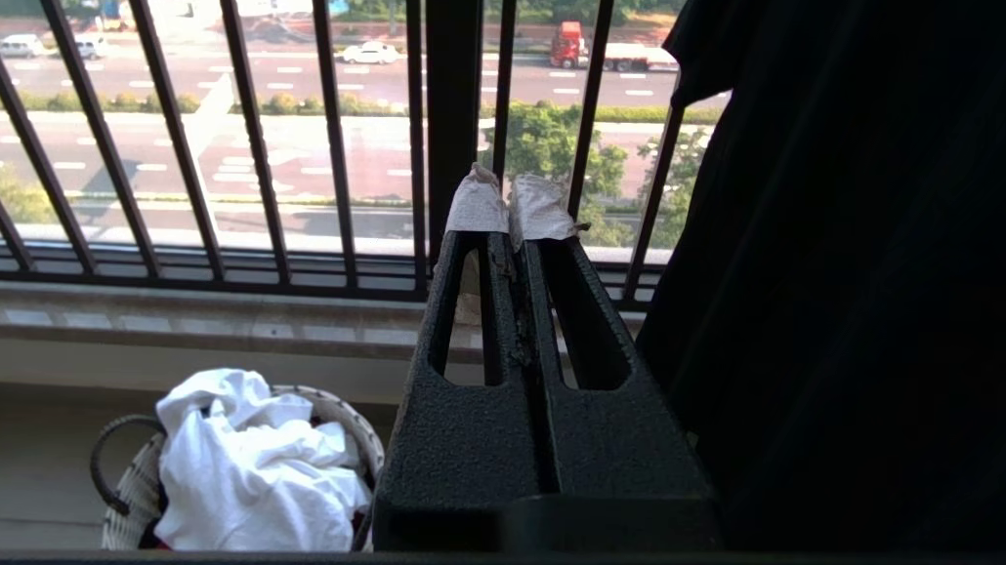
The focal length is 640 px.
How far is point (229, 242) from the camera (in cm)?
123.5
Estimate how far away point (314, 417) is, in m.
1.022
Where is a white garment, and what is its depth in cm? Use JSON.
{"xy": [265, 486], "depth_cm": 83.0}
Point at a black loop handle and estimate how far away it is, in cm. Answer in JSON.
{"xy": [108, 430], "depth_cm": 90.4}
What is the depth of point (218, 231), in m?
1.215
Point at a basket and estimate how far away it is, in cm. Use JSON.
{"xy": [134, 510], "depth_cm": 91.7}
